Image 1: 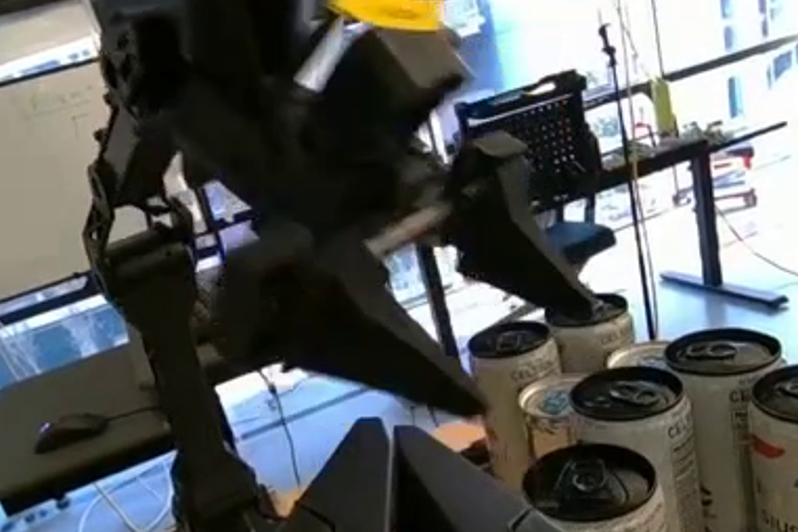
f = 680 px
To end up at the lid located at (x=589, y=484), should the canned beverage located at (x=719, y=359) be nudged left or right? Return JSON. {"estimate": "left"}
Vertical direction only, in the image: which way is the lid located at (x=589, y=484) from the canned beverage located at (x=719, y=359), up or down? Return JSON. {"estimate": "down"}
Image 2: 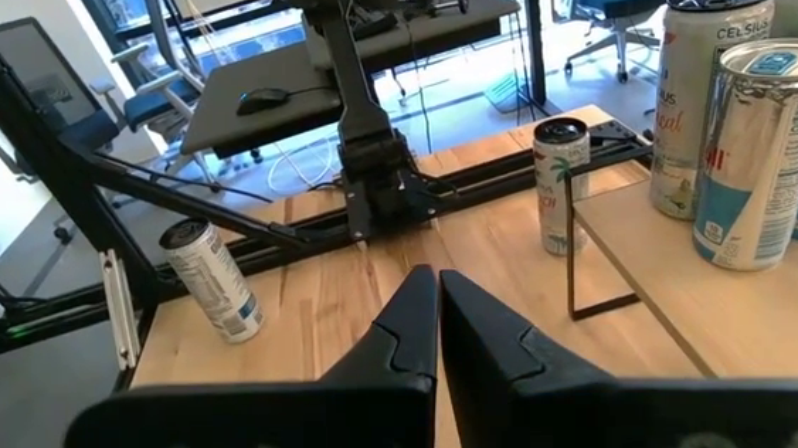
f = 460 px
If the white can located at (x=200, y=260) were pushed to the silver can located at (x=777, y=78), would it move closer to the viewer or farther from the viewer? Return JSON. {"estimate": "closer"}
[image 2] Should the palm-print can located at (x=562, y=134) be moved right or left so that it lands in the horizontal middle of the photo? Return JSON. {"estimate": "left"}
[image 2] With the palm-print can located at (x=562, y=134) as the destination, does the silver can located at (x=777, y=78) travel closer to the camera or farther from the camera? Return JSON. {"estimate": "farther"}
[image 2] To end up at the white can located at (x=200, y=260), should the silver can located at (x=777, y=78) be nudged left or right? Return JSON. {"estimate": "left"}
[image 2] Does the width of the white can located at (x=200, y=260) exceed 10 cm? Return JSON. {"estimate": false}
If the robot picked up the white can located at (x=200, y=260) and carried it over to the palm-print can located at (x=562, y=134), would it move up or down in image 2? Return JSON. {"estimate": "up"}
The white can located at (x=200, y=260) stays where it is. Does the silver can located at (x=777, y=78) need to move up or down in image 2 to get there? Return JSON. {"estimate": "down"}
